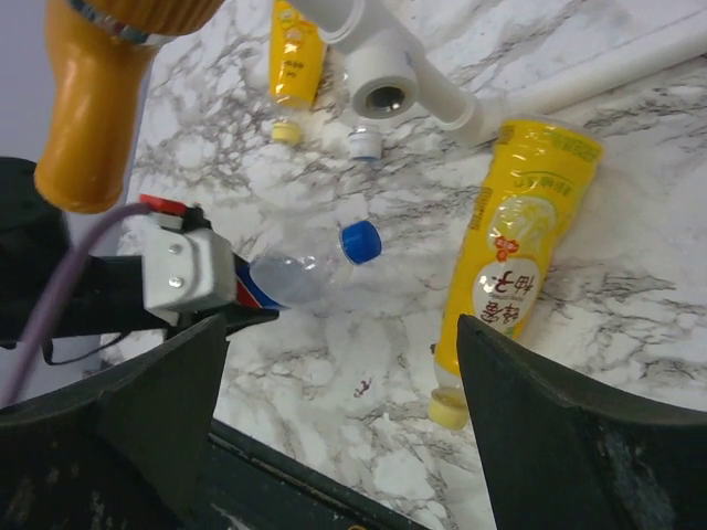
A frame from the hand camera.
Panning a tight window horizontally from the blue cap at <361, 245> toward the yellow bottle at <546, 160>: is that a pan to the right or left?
right

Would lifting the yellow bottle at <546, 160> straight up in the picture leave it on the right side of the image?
yes

